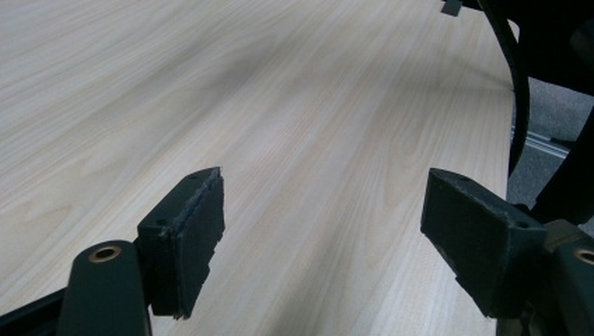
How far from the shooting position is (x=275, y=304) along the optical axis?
15.4 centimetres

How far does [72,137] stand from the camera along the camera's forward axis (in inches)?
8.30

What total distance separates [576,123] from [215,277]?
1.643 meters

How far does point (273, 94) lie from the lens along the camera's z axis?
0.841 ft

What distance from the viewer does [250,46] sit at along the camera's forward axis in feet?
0.980

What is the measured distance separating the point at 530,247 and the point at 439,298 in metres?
0.114

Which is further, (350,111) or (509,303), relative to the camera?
(350,111)

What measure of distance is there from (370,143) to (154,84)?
0.183m

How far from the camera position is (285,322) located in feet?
0.490

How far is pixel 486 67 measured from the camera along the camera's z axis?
308mm

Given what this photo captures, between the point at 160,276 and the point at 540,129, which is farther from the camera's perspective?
the point at 540,129

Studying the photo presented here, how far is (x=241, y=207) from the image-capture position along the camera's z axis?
7.36 inches

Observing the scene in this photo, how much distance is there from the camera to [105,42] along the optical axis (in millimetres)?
284

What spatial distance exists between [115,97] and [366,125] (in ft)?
0.657

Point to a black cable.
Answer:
(516,84)

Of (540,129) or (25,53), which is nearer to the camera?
(25,53)

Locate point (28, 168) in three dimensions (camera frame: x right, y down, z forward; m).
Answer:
(-0.172, 0.000, 0.193)

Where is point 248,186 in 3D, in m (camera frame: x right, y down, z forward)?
(-0.031, 0.012, 0.197)
